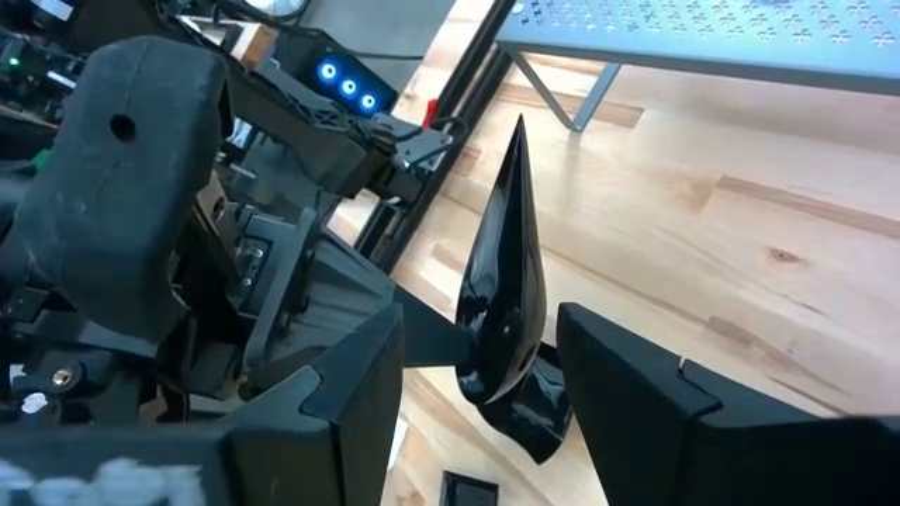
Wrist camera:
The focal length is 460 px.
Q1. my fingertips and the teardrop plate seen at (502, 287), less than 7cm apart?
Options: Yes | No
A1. Yes

